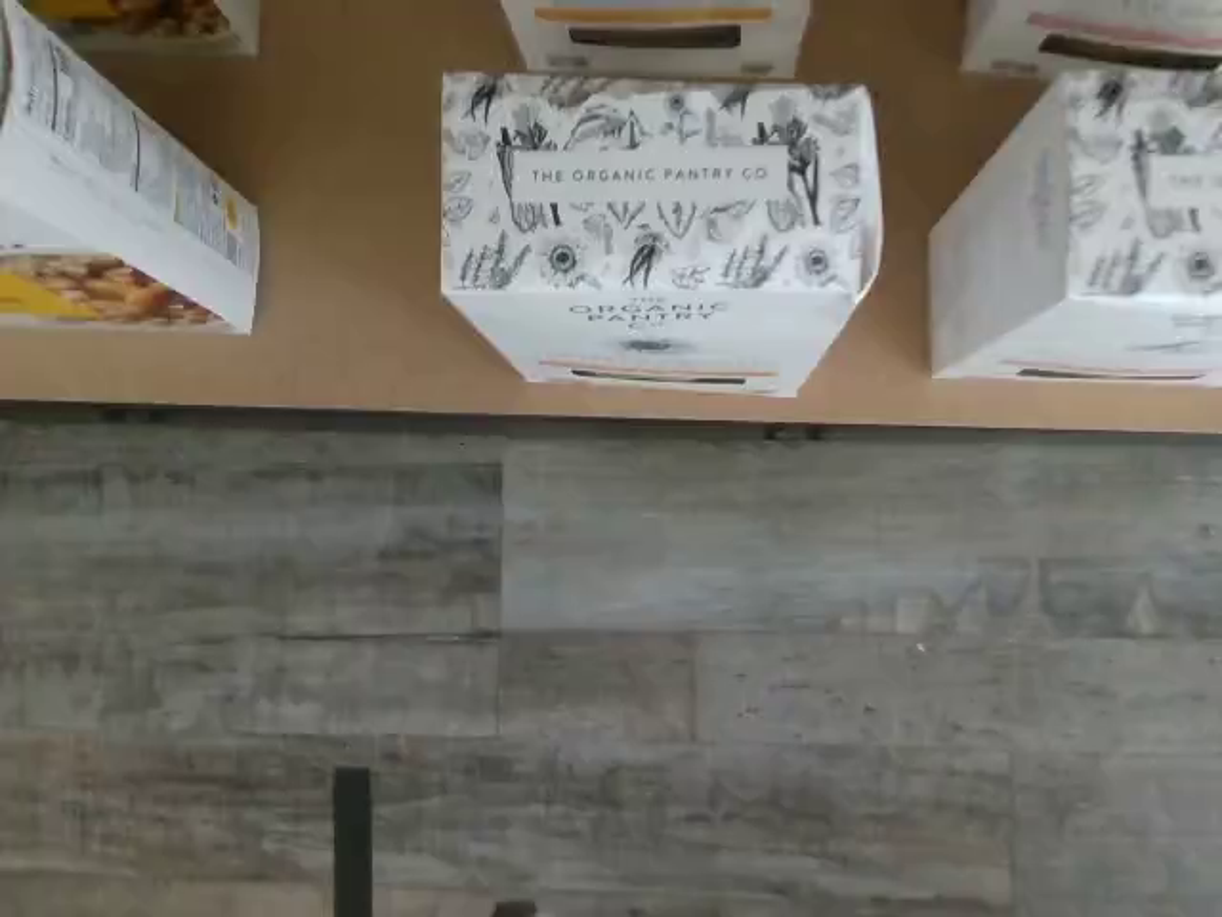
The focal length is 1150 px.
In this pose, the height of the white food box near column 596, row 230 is 19.1 centimeters.
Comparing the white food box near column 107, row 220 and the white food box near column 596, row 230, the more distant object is the white food box near column 107, row 220.
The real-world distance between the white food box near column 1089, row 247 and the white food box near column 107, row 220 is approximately 30.3 centimeters.
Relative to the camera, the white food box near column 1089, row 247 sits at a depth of 31.9 centimeters.
